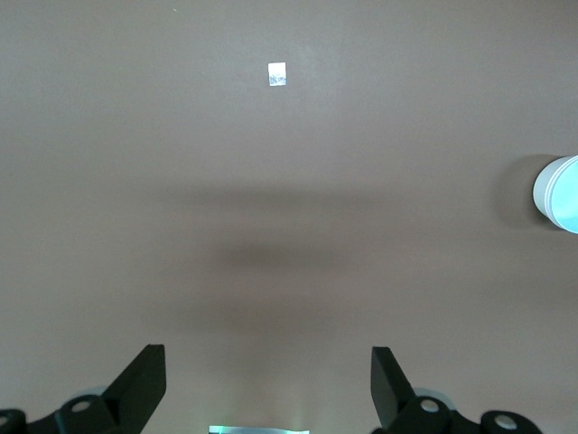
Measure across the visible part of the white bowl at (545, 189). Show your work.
Physical size ≈ 9.7 cm
Edge pixels: (555, 160), (555, 224)
Size in the image = 224 - 160 = 64 px
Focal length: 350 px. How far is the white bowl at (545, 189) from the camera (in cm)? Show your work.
Depth = focal length · physical size / size in the image = 350 · 9.7 / 64 = 53.0 cm
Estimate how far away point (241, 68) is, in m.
0.500
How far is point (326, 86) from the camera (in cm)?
50.7
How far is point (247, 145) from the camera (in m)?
0.529
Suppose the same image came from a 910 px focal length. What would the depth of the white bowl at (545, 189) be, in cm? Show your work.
Depth = focal length · physical size / size in the image = 910 · 9.7 / 64 = 137.9 cm
